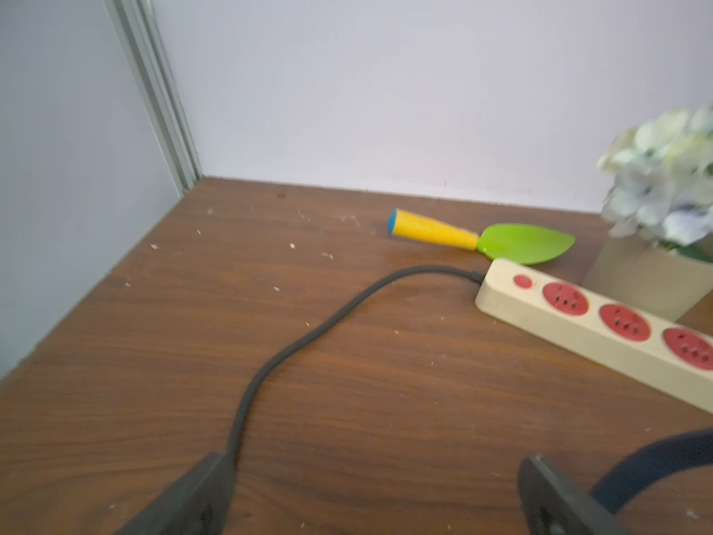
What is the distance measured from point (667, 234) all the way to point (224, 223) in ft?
1.501

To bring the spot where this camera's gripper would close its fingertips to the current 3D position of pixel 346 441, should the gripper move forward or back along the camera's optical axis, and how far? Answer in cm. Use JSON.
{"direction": "forward", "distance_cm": 10.6}

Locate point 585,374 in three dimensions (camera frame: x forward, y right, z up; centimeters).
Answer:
(24.2, 19.6, -8.6)

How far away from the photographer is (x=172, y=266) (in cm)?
34.4

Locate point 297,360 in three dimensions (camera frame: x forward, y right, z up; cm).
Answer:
(24.8, -4.8, -7.3)

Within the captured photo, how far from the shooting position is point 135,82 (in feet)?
1.281

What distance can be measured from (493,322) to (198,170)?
1.587 feet

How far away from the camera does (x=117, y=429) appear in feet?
0.676

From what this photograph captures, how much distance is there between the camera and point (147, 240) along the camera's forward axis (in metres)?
0.384

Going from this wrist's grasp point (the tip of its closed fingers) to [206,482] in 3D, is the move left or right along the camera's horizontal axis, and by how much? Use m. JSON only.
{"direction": "left", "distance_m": 0.044}

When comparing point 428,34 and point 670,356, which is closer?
point 670,356

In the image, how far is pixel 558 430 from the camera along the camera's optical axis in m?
0.205

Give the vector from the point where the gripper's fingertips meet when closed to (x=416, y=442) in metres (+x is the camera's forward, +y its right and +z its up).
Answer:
(0.105, 0.036, -0.057)

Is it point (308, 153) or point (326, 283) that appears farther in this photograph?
point (308, 153)

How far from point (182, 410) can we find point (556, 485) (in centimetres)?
23.2

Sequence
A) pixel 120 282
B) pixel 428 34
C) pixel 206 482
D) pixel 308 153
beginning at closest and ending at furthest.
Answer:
1. pixel 206 482
2. pixel 120 282
3. pixel 428 34
4. pixel 308 153

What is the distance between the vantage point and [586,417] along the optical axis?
0.214 m

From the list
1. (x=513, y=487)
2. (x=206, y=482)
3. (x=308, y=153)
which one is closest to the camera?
(x=206, y=482)

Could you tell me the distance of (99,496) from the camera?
17.5 centimetres

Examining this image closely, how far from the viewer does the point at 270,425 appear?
20.6 centimetres

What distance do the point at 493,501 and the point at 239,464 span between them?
0.158 meters

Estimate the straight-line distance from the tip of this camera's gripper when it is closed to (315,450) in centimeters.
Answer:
12.1

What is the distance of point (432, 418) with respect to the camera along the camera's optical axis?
21.0 cm

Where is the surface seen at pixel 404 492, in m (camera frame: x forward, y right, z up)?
(0.175, 0.030, -0.129)

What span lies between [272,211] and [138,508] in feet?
1.110

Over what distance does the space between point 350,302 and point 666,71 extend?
0.479 metres

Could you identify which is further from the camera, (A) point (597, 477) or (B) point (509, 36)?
(B) point (509, 36)
